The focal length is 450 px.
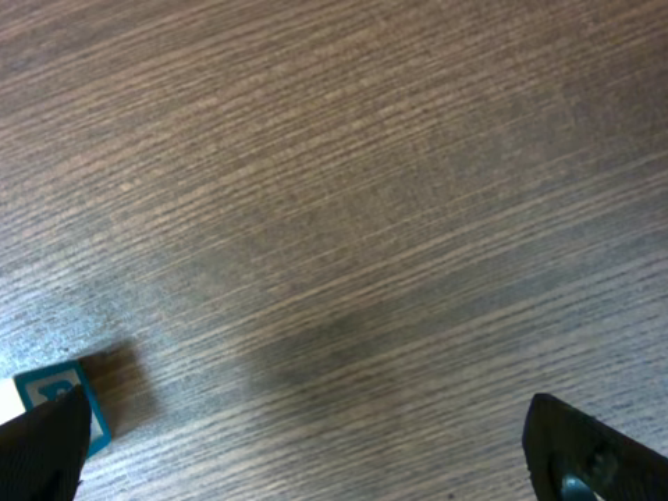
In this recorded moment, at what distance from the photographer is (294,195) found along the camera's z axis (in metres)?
0.14

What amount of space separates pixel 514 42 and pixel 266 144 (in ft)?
0.28

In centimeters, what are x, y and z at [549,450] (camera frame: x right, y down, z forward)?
(4.1, 3.8, 8.8)

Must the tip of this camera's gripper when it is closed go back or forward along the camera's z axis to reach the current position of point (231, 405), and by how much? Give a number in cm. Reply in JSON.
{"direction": "forward", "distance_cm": 4.6}

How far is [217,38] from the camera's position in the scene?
0.492 ft

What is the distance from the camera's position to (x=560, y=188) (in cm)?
14.2

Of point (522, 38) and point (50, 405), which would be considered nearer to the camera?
point (50, 405)

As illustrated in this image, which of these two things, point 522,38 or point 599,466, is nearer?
point 599,466

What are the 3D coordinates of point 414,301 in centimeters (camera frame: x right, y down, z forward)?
(2.4, 1.6, 14.1)

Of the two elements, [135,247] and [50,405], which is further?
[135,247]

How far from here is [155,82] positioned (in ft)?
0.49

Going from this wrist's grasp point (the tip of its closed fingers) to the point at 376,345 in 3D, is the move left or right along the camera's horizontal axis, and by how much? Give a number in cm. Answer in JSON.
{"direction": "right", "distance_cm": 1.9}

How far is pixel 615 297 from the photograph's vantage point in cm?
14.0

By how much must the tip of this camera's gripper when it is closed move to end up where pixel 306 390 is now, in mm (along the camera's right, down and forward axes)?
(-3, 9, 45)

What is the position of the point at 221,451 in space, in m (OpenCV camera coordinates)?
(-0.035, 0.063, 0.140)

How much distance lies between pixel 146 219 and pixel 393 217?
0.08m

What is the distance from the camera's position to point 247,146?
0.481 feet

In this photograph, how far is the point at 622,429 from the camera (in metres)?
0.14

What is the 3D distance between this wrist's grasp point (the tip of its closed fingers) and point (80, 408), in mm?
47

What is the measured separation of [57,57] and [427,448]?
0.587ft

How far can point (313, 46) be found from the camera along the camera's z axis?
0.15 meters

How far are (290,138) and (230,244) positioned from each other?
0.04 metres

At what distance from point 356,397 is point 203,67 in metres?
0.12

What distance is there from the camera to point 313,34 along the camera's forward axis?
0.15 metres

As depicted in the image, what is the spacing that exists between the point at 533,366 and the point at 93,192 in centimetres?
15.1
